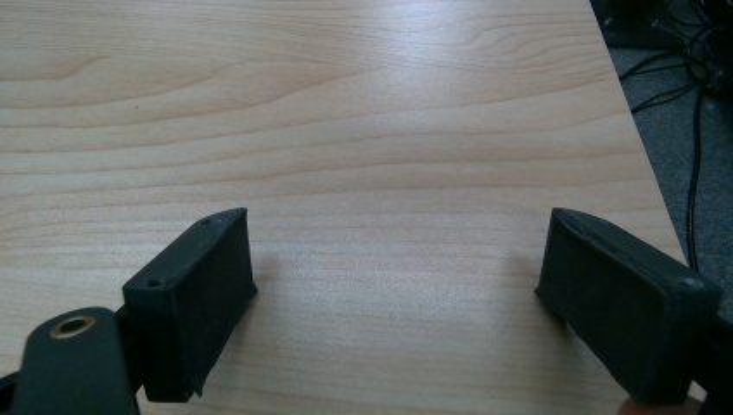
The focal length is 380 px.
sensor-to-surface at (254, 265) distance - 11 cm
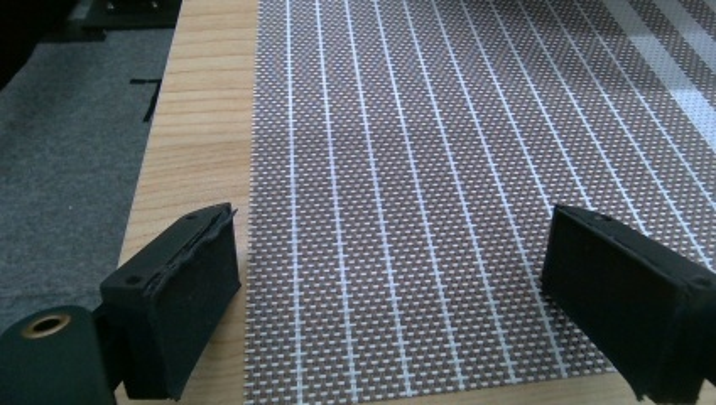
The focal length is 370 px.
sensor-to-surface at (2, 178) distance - 93 cm
